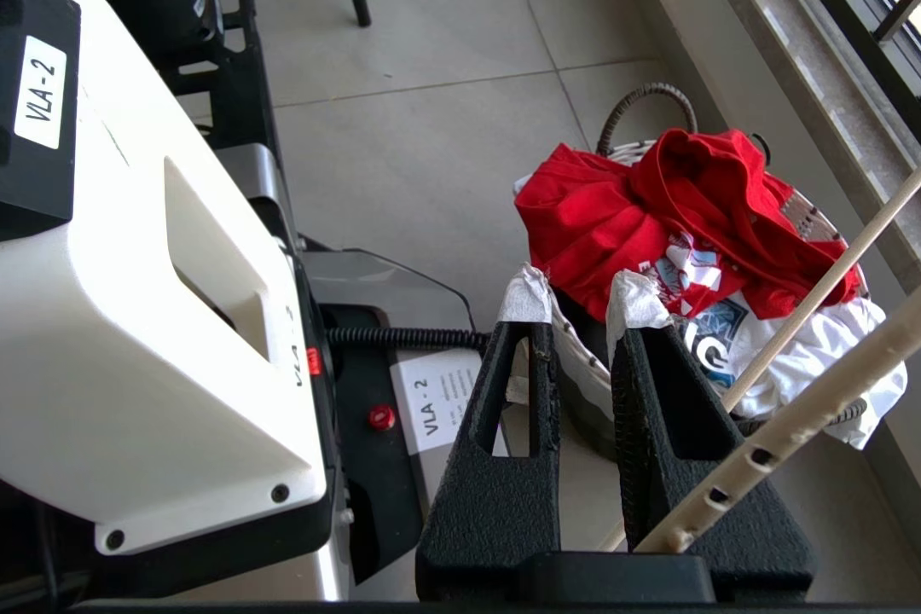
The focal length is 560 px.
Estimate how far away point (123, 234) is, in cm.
20.2
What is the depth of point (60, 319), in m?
0.175
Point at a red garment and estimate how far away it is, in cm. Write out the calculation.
Location: (604, 210)
Edge pixels: (526, 227), (791, 223)
Size in pixels = sqrt((791 - 526)^2 + (227 - 223)^2) = 265 px
Actual size ≈ 26.9 cm
Distance from the camera = focal length * actual size / size in pixels = 560 * 26.9 / 265 = 56.8 cm
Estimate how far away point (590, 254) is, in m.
0.565
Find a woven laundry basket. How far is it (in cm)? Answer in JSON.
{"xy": [577, 329], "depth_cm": 59.3}
